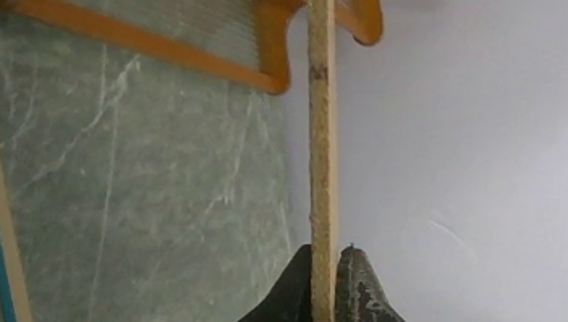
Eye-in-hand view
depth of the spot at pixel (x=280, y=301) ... 0.11 m.
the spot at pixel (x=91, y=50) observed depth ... 0.63 m.
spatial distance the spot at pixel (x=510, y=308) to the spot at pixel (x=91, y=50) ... 0.64 m.
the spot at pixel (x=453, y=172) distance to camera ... 0.96 m.
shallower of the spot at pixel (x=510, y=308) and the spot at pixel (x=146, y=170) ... The spot at pixel (x=146, y=170).
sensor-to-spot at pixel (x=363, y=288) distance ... 0.11 m.
